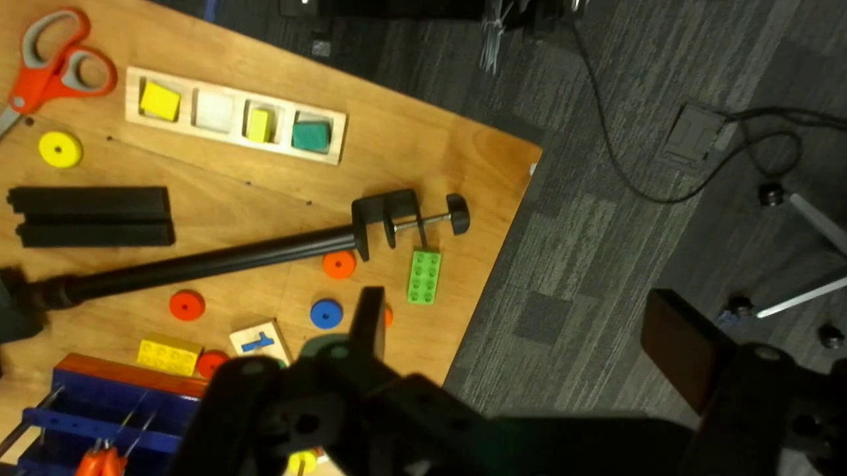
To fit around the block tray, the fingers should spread 2.1 inches.
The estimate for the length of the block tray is 8.3 inches.
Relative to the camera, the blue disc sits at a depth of 22.9 inches.
